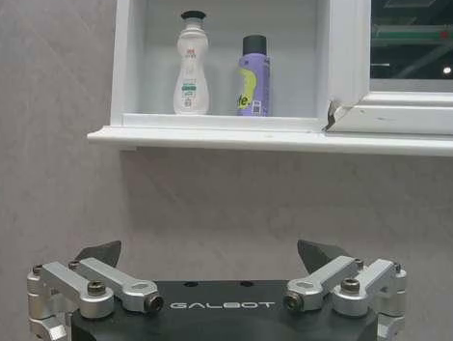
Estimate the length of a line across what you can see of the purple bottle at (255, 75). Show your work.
True size: about 4.0 cm
Endpoints: (240, 75), (269, 75)
Size in the image = 269 - 240 = 29 px
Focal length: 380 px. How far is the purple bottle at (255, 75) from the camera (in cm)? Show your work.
Depth = focal length * true size / size in the image = 380 * 4.0 / 29 = 52.4 cm
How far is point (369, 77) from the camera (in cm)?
44.7
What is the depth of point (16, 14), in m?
0.629
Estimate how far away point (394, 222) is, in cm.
53.1
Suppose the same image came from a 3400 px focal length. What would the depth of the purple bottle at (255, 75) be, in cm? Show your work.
Depth = focal length * true size / size in the image = 3400 * 4.0 / 29 = 469.0 cm
